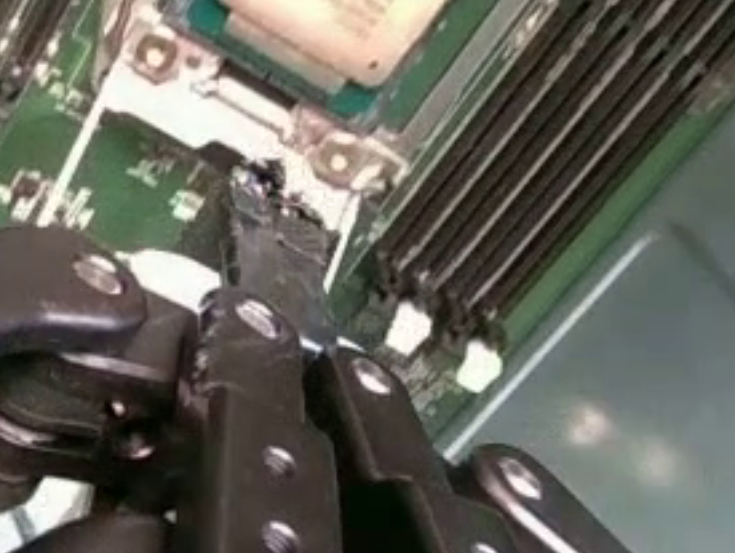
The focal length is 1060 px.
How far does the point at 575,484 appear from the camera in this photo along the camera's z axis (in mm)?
233

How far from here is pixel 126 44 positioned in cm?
21.7

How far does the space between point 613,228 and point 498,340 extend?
37 mm

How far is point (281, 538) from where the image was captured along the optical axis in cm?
8.5

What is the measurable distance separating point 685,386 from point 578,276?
5.1 centimetres

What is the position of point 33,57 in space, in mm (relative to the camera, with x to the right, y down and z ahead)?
(-70, -47, 217)

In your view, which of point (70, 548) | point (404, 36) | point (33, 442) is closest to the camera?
point (70, 548)

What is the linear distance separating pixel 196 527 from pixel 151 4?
0.524 ft

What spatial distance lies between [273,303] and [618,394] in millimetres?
118

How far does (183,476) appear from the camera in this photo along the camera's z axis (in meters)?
0.09

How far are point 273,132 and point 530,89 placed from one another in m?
0.06

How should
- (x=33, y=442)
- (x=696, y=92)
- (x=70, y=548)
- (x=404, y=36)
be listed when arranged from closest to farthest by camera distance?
(x=70, y=548), (x=33, y=442), (x=404, y=36), (x=696, y=92)

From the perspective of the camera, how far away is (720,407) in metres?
0.21

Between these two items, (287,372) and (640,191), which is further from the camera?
(640,191)

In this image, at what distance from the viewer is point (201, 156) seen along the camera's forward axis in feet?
0.78

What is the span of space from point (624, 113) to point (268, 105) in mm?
77

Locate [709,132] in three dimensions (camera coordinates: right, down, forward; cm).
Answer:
(7.4, -3.2, 25.1)

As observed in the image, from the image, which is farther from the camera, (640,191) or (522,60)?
(640,191)

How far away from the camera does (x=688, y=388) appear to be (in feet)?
0.72

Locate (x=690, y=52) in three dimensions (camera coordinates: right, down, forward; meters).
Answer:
(0.067, -0.047, 0.241)

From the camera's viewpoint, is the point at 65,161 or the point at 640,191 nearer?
the point at 65,161

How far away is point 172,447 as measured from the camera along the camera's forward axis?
10.3cm

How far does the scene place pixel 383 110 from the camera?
23.6cm
